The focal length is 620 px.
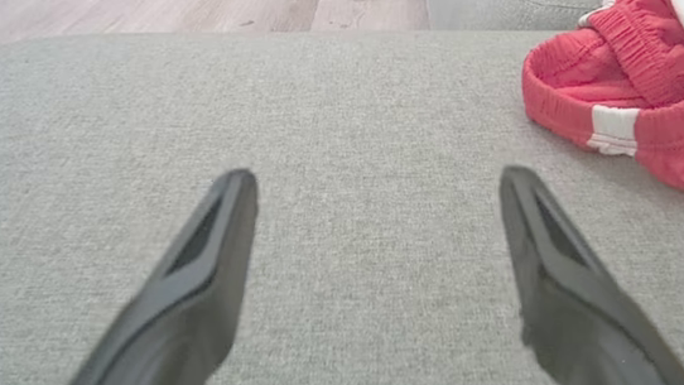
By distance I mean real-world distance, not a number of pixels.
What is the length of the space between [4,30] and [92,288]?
4.532ft

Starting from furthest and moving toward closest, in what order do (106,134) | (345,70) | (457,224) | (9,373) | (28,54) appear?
(28,54) → (345,70) → (106,134) → (457,224) → (9,373)

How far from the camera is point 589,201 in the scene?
24.6 cm

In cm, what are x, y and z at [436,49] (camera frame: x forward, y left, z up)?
(39.2, -6.1, 9.2)

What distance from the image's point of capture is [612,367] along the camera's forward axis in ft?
0.235

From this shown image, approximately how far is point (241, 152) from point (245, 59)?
11.9cm

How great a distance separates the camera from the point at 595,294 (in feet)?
0.258

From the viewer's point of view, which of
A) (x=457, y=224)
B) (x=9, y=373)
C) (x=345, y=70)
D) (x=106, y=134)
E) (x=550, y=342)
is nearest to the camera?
(x=550, y=342)

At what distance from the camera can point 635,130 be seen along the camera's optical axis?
24.4 centimetres

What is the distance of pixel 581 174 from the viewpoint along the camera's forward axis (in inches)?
10.22

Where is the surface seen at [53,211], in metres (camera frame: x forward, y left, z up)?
(0.261, 0.118, -0.007)

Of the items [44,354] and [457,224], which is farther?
[457,224]

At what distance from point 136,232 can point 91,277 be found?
2.5cm

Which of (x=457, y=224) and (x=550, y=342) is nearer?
(x=550, y=342)

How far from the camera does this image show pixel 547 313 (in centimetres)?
8.5

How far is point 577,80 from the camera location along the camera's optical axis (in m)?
0.300

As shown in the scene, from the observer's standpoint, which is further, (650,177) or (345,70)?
(345,70)

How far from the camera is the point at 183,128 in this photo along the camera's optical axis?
0.310 m

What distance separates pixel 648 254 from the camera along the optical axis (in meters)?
0.222

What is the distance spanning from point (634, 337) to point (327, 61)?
0.321 metres

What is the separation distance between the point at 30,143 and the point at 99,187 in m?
0.065

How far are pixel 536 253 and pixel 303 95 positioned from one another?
10.07 inches

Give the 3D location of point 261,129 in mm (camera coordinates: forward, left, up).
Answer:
(303, 39, 31)
